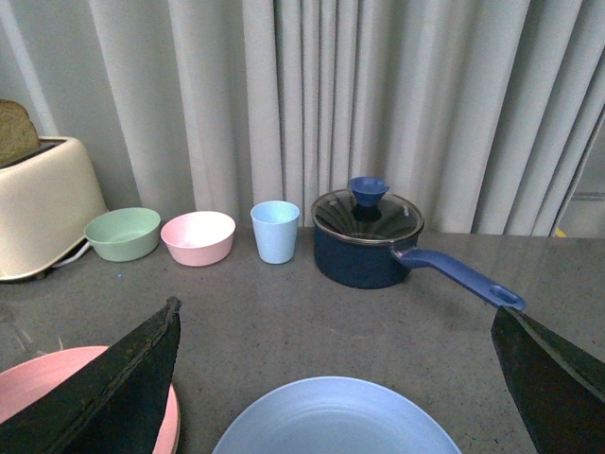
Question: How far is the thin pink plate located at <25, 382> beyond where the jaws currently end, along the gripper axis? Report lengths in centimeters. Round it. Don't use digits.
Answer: seventeen centimetres

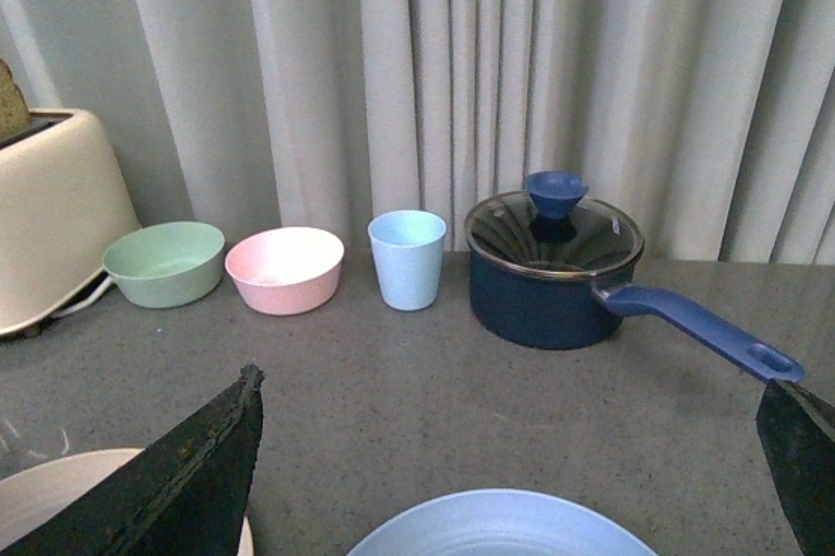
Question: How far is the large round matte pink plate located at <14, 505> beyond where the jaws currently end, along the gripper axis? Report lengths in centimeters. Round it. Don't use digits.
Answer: seventeen centimetres

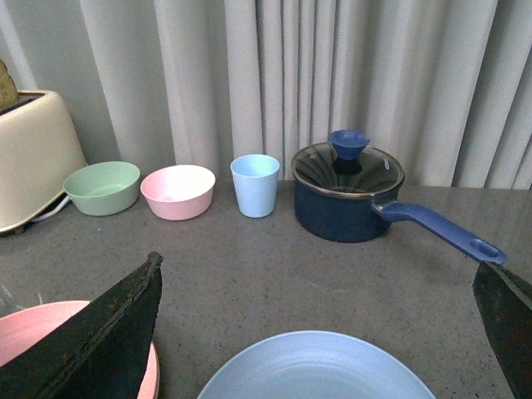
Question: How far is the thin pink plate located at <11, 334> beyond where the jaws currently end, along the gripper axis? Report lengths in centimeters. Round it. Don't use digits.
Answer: eighteen centimetres

